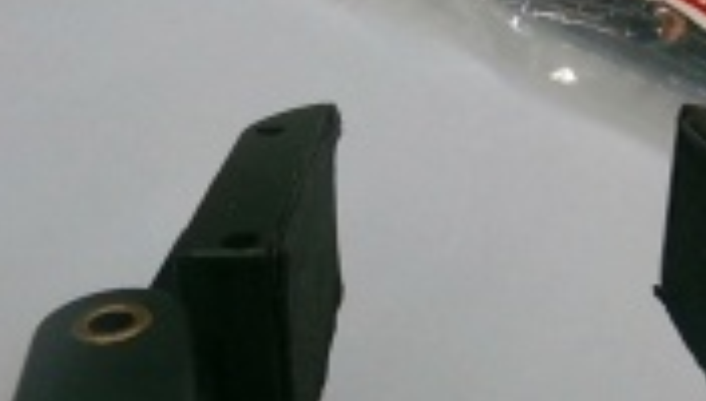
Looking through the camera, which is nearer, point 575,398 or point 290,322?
point 290,322

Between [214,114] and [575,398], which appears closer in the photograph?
[575,398]

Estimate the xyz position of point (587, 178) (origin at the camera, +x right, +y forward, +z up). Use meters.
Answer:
(0.068, 0.247, 0.006)

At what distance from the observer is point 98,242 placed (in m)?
0.215

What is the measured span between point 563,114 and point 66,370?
21.3 cm

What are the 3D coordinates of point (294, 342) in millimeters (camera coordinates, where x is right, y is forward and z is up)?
(-5, 85, -14)

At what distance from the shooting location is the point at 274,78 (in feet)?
0.842

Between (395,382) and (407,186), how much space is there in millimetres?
59

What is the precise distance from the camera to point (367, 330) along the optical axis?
0.208 metres

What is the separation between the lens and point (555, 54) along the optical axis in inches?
10.52

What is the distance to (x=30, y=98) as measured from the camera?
241 millimetres

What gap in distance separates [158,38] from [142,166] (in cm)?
4.9

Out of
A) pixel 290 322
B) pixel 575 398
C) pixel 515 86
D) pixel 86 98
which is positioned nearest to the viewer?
pixel 290 322

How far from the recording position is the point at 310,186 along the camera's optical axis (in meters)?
0.097

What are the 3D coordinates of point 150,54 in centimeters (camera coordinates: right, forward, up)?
(-5.7, 25.7, 4.2)

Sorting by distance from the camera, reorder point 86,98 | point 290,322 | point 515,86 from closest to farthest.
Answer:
point 290,322, point 86,98, point 515,86

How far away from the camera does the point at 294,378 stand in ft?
0.280

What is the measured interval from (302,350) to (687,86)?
0.211 meters

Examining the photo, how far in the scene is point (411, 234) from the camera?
227 millimetres

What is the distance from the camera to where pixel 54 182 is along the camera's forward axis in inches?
8.86

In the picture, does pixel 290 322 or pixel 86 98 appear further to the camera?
pixel 86 98

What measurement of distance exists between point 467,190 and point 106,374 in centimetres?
17.5
